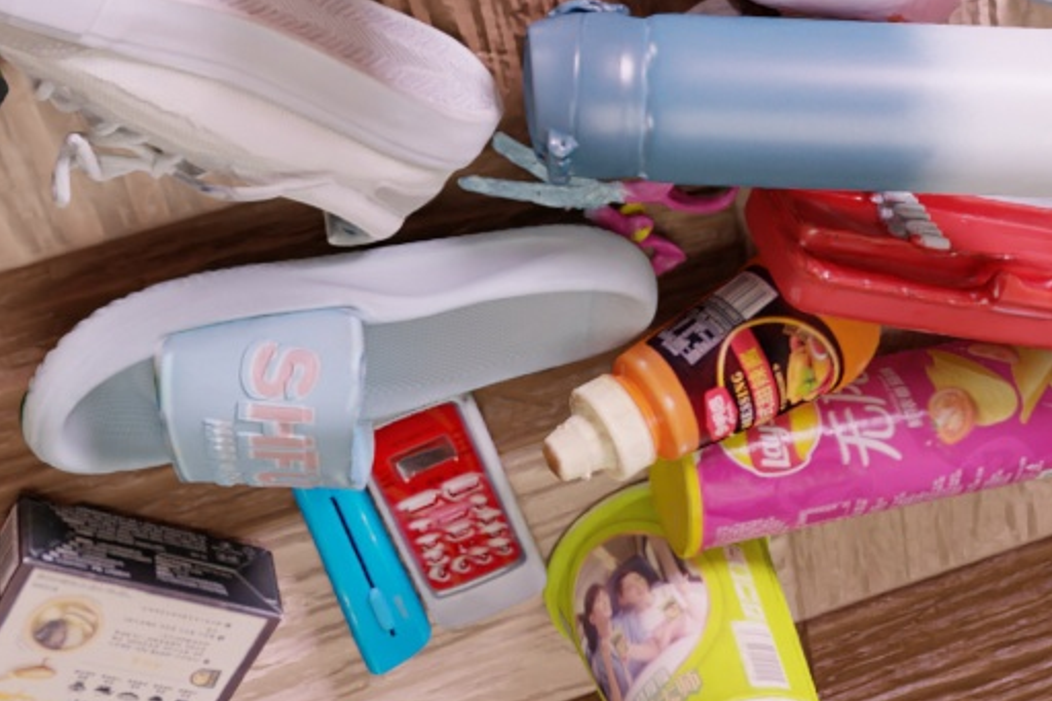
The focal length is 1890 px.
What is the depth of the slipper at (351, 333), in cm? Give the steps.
Edge pixels: (21, 409), (648, 324)
True span across the line of sight ~ 24.2 cm
Span in pixels = sqrt((648 - 21)**2 + (409 - 324)**2) = 633 px
Depth = focal length * true span / span in pixels = 1890 * 24.2 / 633 = 72.3 cm
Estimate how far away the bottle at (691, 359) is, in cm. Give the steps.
Edge pixels: (559, 478), (876, 325)
True span across the line of sight ~ 14.4 cm
Span in pixels = sqrt((876 - 559)**2 + (478 - 325)**2) = 352 px
Depth = focal length * true span / span in pixels = 1890 * 14.4 / 352 = 77.3 cm
